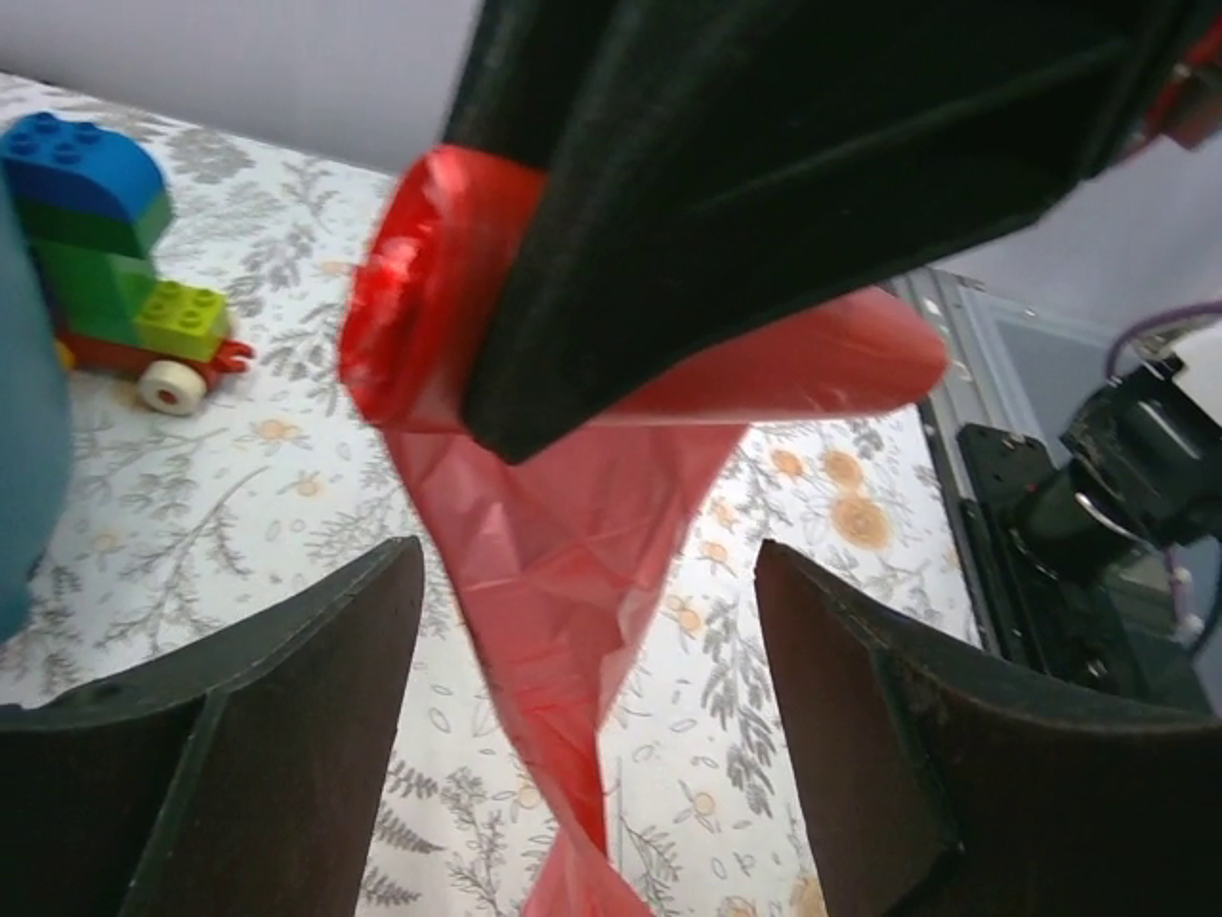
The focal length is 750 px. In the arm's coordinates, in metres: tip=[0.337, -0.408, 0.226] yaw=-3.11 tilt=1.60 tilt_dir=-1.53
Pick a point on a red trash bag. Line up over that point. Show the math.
Red trash bag: pixel (558, 545)
Spot straight below the gripper: (589, 556)
Error right in the image ≈ -0.007 m
Error up in the image ≈ -0.002 m
Image right, in the arm's axes = (cos(yaw), sin(yaw)) = (cos(-3.11), sin(-3.11)) = (-1.000, -0.032)
Image up, in the arm's axes = (-sin(yaw), cos(yaw)) = (0.032, -1.000)
Move = error right * image right + error up * image up = -0.007 * (-1.000, -0.032) + (-0.002) * (0.032, -1.000) = (0.007, 0.002) m
Target = tip + move = (0.337, -0.408) + (0.007, 0.002) = (0.344, -0.406) m
Length of the move = sqrt(0.007^2 + 0.002^2) = 0.007 m
Lined up already (within 0.02 m)? 0.007 < 0.02, so yes
